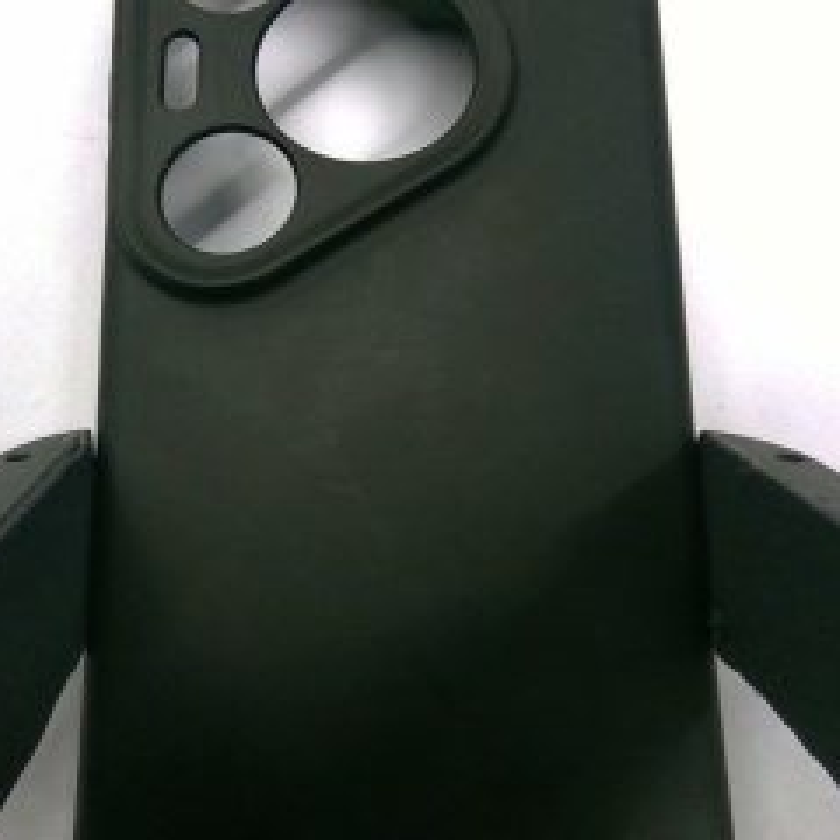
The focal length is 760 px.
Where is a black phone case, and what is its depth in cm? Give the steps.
Position in the image: (397, 659)
Endpoints: (103, 420), (691, 420)
Span in pixels = 691 - 103 = 588 px
Real span: about 6.7 cm
Distance from the camera = focal length * real span / span in pixels = 760 * 6.7 / 588 = 8.7 cm
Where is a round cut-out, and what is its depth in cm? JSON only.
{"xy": [369, 61], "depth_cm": 10.7}
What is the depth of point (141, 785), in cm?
8.2
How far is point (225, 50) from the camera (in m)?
0.10
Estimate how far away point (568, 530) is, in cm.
8.6
